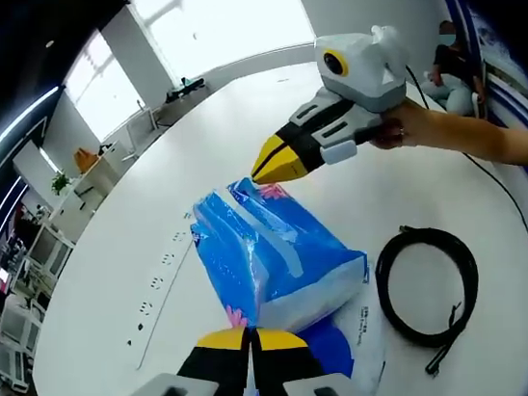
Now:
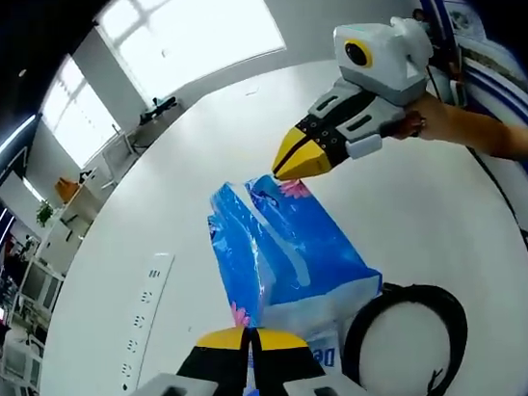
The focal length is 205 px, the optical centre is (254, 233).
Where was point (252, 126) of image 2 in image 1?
[287, 107]
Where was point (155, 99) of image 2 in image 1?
[184, 79]
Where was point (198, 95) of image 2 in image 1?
[227, 79]
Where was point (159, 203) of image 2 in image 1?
[194, 163]
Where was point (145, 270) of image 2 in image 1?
[178, 215]
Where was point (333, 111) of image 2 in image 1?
moved
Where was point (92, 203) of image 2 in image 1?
[109, 176]
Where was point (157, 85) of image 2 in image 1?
[186, 66]
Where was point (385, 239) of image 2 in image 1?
[405, 197]
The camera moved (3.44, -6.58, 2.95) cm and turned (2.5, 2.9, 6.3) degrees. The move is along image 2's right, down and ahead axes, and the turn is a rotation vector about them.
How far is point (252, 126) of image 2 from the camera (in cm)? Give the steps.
Match in image 1: (287, 107)
Lens distortion: too large to triangulate
Estimated depth ~ 51.1 cm
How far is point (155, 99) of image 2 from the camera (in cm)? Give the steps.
Match in image 1: (184, 79)
Lens distortion: too large to triangulate
Estimated depth ~ 158.6 cm
